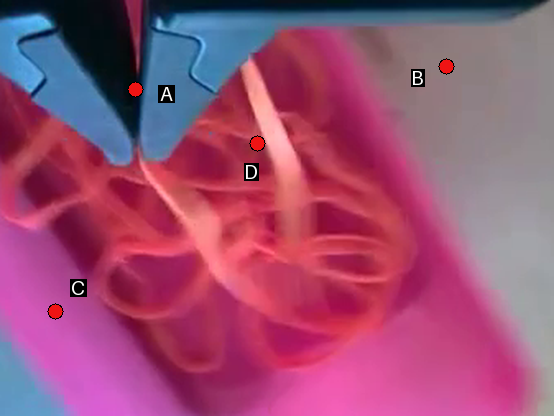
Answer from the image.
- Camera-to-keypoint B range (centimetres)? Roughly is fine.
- 19 cm
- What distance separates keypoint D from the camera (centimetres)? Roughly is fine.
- 18 cm
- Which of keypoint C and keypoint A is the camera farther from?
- Keypoint C
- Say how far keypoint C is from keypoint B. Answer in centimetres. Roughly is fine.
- 16 cm
